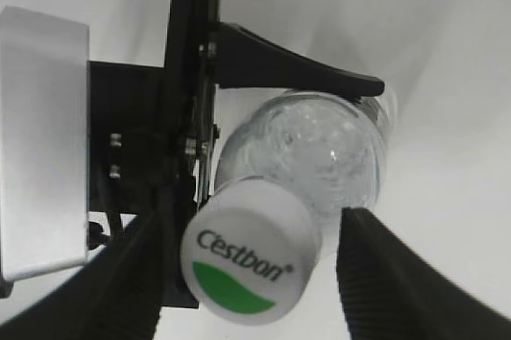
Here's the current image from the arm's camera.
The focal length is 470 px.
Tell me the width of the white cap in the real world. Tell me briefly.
Roughly 3.3 cm.

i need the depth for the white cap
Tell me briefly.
Its depth is about 11.6 cm.

